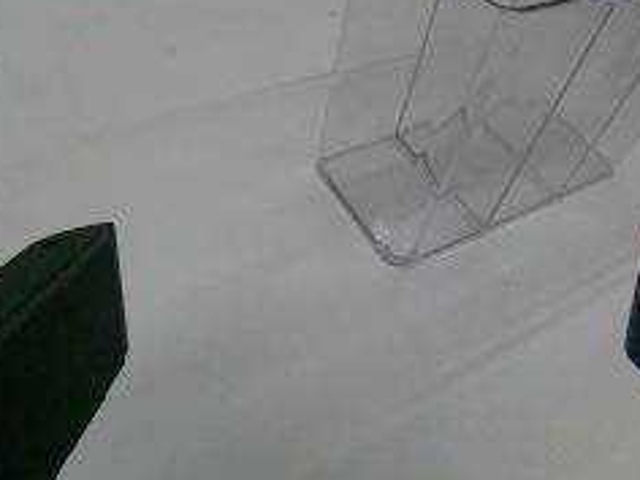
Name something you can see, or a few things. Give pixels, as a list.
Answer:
- clear plastic organizer [524, 98]

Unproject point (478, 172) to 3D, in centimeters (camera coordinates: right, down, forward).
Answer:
(4.9, -2.1, 18.2)

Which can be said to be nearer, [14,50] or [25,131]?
[25,131]

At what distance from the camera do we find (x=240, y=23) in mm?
290

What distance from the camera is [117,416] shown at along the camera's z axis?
16.6 cm

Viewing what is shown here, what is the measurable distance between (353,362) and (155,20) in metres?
0.193

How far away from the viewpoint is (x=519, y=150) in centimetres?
18.7

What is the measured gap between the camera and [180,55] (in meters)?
0.269

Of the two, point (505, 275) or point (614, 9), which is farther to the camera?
point (505, 275)

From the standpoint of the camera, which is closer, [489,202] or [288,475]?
[288,475]

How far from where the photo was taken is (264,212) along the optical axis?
0.218 m

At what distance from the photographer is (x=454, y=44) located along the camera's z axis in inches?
5.74

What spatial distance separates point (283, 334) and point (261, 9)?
185 mm

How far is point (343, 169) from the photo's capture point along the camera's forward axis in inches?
8.56

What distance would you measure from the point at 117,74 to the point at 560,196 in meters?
0.196

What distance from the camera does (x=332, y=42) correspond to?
11.49 inches

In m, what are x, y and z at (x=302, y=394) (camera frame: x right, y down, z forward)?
(-0.005, 0.047, 0.177)

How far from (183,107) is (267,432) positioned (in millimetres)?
142
